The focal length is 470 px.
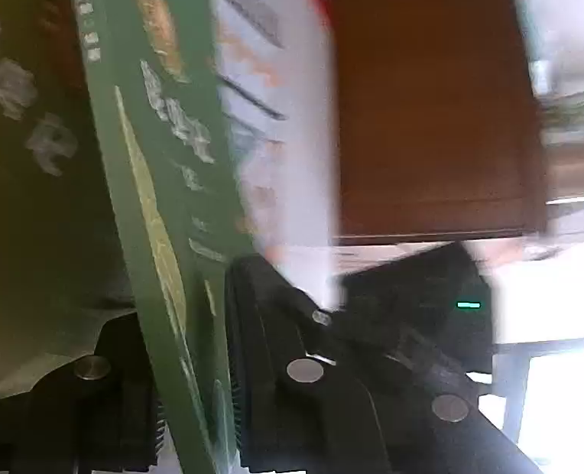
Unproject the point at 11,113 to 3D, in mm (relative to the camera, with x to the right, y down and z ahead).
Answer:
(-85, -36, 121)

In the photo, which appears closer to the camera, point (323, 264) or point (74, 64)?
point (74, 64)

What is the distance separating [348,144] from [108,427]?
47.8cm

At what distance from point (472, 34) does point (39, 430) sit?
0.56 meters

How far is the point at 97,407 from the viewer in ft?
0.25

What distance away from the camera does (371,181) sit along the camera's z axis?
0.51 m

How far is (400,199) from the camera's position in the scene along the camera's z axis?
0.50 metres

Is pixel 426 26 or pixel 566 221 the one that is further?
pixel 566 221

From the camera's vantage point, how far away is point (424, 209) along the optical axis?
0.50 meters

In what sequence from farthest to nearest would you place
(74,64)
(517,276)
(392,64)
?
1. (517,276)
2. (392,64)
3. (74,64)

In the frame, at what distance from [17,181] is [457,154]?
456 mm

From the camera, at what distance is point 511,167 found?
0.47 metres

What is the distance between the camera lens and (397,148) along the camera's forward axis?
510 mm

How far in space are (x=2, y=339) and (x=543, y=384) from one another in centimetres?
199.2

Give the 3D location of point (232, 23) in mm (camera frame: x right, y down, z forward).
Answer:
(-36, -140, 283)

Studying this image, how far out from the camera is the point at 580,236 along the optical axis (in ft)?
3.28

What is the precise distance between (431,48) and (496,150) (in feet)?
0.47

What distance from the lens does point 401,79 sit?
51.6 cm

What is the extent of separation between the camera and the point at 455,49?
19.60 inches

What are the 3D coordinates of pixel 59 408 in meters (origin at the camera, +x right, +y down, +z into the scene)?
(-0.038, 0.031, 0.070)

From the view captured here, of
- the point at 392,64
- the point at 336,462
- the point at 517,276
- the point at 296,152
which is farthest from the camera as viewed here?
the point at 517,276

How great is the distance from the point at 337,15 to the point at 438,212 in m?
0.28

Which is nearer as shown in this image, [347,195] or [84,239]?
[84,239]
